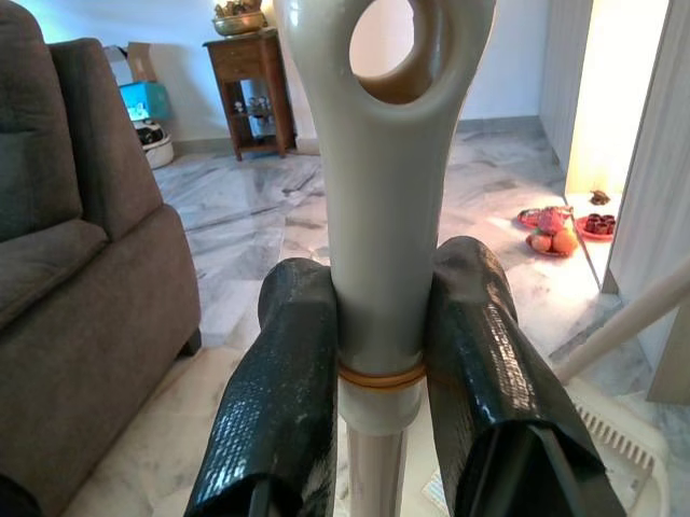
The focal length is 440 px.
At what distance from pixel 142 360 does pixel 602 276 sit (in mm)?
1240

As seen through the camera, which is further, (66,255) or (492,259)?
(66,255)

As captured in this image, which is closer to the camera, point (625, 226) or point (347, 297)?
point (347, 297)

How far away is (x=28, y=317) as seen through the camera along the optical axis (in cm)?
77.4

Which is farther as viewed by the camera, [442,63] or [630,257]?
[630,257]

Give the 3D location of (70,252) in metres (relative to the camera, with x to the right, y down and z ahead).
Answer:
(-0.519, -0.010, 0.819)

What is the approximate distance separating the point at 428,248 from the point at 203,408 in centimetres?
110.9

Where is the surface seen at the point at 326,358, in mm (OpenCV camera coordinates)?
(-3, 16, 68)

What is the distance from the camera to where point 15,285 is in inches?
29.87

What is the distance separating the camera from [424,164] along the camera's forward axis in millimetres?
68

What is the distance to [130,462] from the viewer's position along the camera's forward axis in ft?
3.14

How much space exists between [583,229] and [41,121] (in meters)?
1.48

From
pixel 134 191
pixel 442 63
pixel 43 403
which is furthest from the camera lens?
pixel 134 191

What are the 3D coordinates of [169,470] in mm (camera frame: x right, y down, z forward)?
(-377, 450, 926)

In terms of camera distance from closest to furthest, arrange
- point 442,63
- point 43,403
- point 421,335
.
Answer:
1. point 442,63
2. point 421,335
3. point 43,403

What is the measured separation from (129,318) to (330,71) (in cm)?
98.1

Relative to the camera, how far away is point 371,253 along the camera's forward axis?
7.6 cm

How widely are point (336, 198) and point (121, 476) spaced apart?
3.585ft

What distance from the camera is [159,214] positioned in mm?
1005

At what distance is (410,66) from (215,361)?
1.23 meters

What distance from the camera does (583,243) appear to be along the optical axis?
1406 mm

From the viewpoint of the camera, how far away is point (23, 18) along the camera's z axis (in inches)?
31.07

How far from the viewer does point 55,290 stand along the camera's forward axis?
0.80 m
